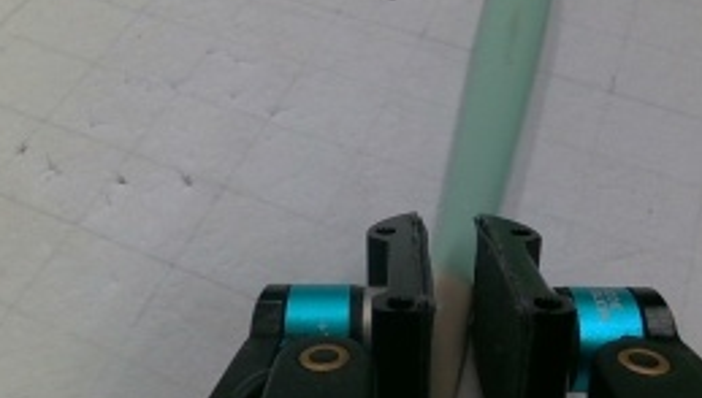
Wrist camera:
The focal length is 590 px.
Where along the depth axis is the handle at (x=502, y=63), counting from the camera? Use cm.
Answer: 14.3
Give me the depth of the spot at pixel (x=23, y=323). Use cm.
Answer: 11.5
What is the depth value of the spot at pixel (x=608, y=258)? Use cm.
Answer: 11.5
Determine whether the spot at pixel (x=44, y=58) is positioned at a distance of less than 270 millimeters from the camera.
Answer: Yes
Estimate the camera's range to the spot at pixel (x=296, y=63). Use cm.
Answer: 14.8
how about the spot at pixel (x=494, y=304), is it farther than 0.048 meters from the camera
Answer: Yes
